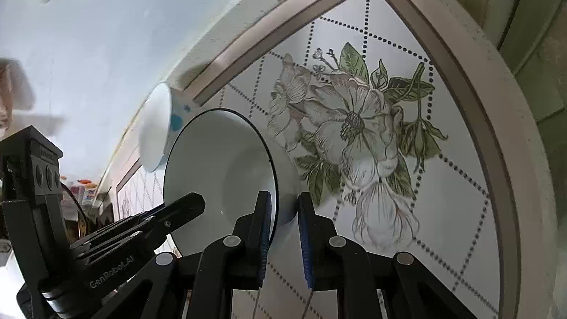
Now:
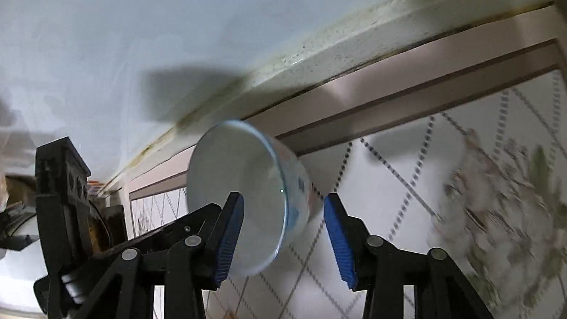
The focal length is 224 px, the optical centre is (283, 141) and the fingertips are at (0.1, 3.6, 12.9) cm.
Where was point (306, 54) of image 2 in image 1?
[195, 42]
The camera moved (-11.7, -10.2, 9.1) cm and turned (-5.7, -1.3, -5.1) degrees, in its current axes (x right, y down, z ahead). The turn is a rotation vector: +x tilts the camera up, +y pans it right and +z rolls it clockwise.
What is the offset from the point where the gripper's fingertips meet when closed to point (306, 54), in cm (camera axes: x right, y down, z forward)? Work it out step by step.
Same point in image 1: (195, 42)
Lens distortion: too large to triangulate
Estimated depth ≈ 16.0 cm
Right of the camera ≈ 1.7 cm
Down from the camera ≈ -6.6 cm
Offset = (right, down, depth) - fingertips = (1.7, -6.6, 16.0) - (0.1, 3.6, 12.9) = (1.6, -10.2, 3.1) cm
Between the fingers? no
